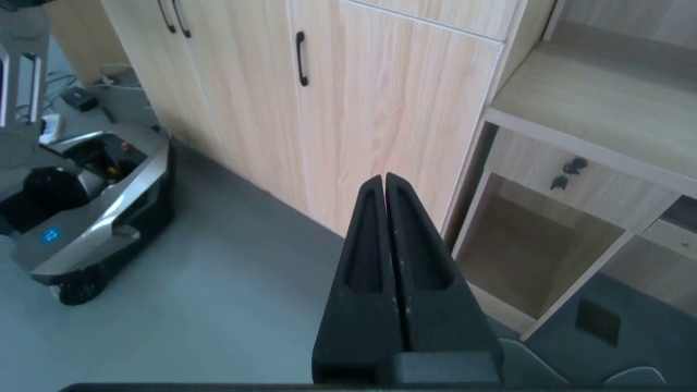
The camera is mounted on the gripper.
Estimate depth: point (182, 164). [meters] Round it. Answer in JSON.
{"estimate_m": 1.18}
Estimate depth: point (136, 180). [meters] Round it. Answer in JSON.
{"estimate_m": 0.89}
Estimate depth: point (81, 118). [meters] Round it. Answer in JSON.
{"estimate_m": 1.25}
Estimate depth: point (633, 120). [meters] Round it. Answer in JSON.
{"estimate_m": 0.55}
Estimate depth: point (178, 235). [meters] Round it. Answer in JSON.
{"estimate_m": 1.01}
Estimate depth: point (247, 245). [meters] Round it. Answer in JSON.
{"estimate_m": 0.99}
